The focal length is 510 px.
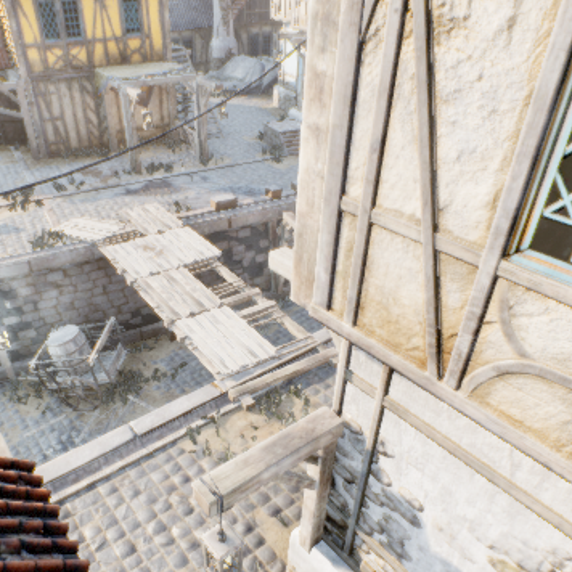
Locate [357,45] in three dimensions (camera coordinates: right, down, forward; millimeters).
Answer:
(389, -1370, 3250)

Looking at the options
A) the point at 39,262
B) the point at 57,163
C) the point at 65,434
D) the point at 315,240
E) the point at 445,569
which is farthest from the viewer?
the point at 57,163

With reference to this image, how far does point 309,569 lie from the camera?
5724 millimetres

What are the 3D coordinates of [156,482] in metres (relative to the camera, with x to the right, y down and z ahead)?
(-1.98, 3.02, 7.39)

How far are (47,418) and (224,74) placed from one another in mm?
25755

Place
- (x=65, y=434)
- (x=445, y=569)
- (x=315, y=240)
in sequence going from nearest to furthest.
1. (x=315, y=240)
2. (x=445, y=569)
3. (x=65, y=434)

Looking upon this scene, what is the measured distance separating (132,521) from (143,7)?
768 inches

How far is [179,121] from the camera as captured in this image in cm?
2299

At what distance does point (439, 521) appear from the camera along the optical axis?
4256mm

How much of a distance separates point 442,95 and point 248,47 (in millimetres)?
34248

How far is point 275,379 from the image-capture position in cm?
934

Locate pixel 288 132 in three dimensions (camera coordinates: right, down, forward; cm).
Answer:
(-5, -605, 2184)

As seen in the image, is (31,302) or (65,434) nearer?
(65,434)

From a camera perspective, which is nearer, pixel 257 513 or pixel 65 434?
pixel 257 513

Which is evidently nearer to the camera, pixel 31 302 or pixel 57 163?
pixel 31 302

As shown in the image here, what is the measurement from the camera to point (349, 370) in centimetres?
453

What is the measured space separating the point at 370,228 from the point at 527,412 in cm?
149

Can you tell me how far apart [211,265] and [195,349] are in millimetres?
3621

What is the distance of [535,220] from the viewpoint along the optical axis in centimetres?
280

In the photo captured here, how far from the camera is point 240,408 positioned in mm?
8897

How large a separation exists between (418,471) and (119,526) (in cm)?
459

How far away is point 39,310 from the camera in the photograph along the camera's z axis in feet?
45.8

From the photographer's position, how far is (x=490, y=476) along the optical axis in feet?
12.1
